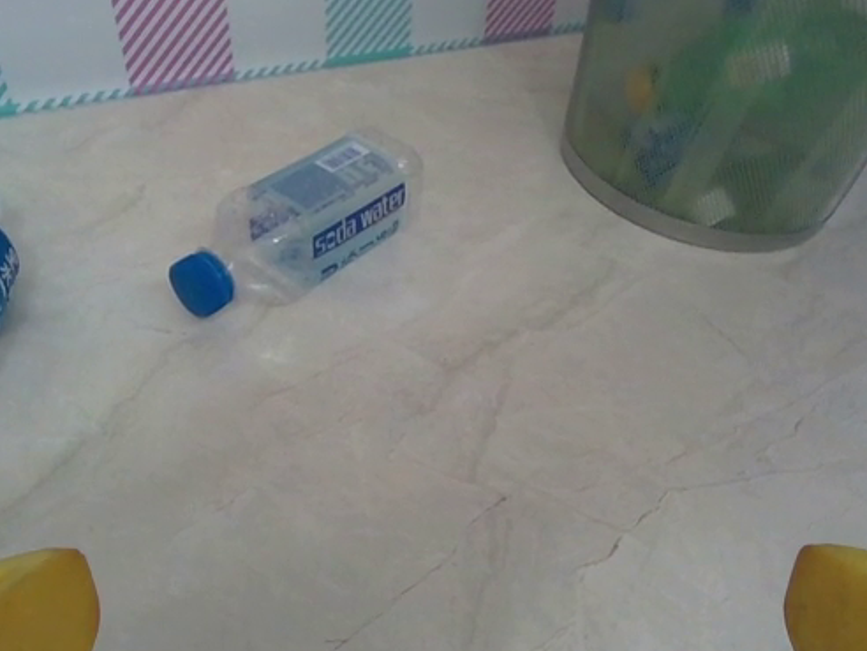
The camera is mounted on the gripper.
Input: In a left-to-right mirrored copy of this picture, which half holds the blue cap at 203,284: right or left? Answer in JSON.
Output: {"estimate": "right"}
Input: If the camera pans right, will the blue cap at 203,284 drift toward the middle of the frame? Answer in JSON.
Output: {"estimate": "no"}
